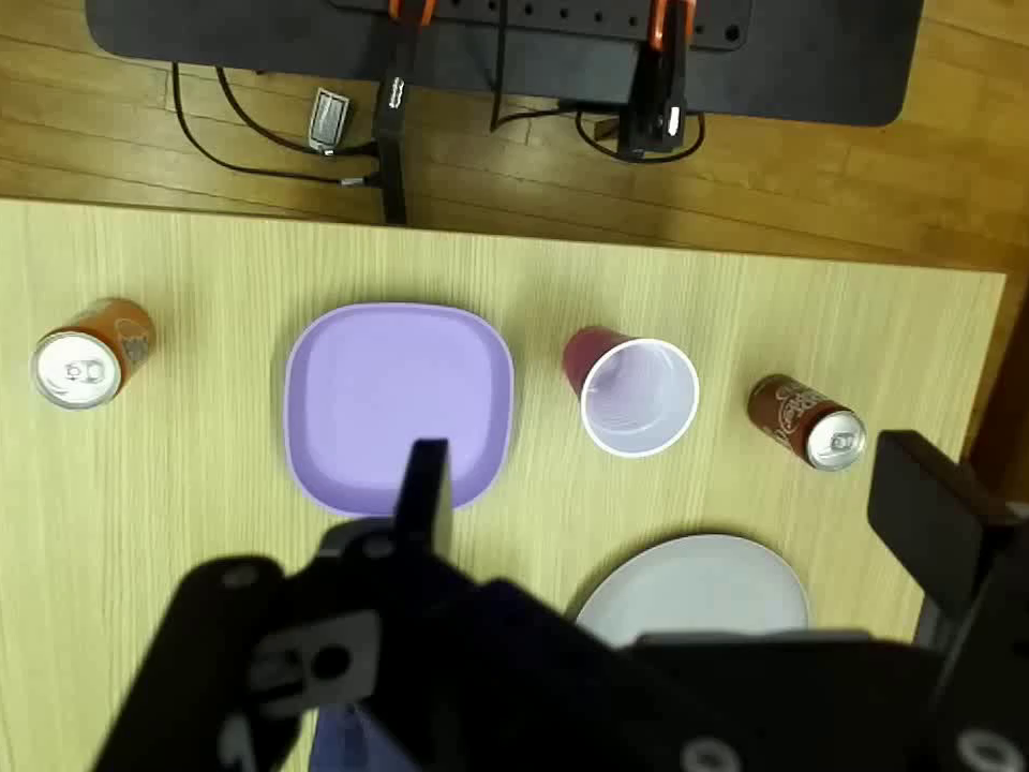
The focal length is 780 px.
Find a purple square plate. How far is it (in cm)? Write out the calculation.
Pixel: (401, 407)
Edges: (283, 409), (512, 409)
Apparent size = 512 − 283 = 229 px
Real size ≈ 18.7 cm
Depth = focal length × real size / apparent size = 780 × 18.7 / 229 = 63.7 cm
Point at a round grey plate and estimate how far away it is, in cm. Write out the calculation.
Pixel: (701, 589)
Edges: (591, 594), (798, 578)
Apparent size = √((798 − 591)² + (594 − 578)²) = 208 px
Real size ≈ 21.5 cm
Depth = focal length × real size / apparent size = 780 × 21.5 / 208 = 80.6 cm
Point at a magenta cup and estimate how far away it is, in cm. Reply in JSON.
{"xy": [641, 397], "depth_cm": 65.0}
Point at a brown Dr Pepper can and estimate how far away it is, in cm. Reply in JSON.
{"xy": [793, 414], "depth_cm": 66.8}
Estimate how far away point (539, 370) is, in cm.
68.5
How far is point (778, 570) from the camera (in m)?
0.78
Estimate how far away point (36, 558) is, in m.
0.64
